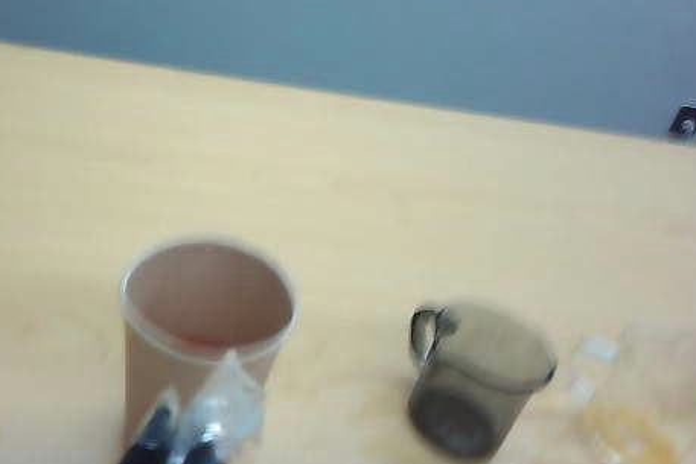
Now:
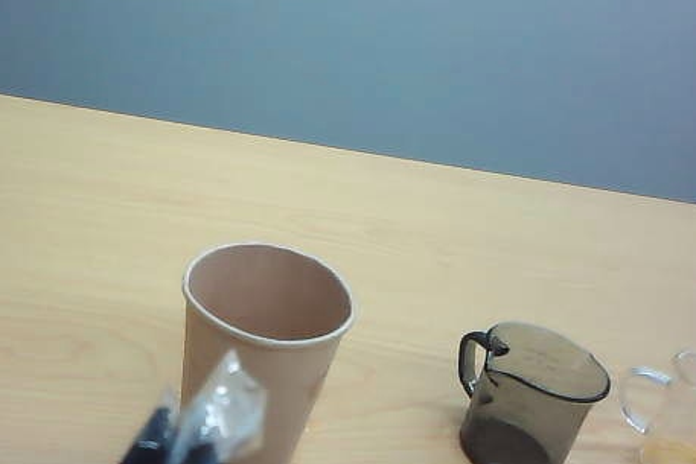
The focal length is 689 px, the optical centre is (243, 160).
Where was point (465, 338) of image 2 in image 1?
[416, 314]
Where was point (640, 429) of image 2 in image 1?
[585, 398]
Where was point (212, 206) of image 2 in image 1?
[173, 162]
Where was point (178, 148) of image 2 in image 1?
[140, 96]
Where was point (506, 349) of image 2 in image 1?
[455, 329]
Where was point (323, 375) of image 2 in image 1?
[266, 371]
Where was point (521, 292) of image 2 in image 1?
[480, 247]
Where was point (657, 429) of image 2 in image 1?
[600, 399]
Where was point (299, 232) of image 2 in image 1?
[261, 188]
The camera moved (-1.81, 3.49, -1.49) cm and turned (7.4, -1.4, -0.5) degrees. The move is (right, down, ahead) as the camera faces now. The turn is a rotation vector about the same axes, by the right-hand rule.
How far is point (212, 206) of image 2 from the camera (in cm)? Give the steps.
Match in image 1: (173, 162)
Lens distortion: small
Without the rotation = (173, 162) rotated by (-7.4, 1.4, 0.5) degrees = (189, 251)
Shift in y = 251 - 206 = 45 px
Pixels from centre = 251 - 160 = 91 px
Depth = (focal length · move down - pixels from centre · move ahead) / shift = (689 · 3.49 - 91 · (-1.49)) / 45 = (2404.61 - (-135.59)) / 45 = 2540.2 / 45 = 56.4 cm
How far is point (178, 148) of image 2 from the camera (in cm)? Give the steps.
Match in image 1: (140, 96)
Lens distortion: small
Without the rotation = (140, 96) rotated by (-7.4, 1.4, 0.5) degrees = (158, 184)
Shift in y = 184 - 148 = 36 px
Pixels from centre = 184 - 160 = 24 px
Depth = (focal length · move down - pixels from centre · move ahead) / shift = (689 · 3.49 - 24 · (-1.49)) / 36 = (2404.61 - (-35.76)) / 36 = 2440.37 / 36 = 67.8 cm
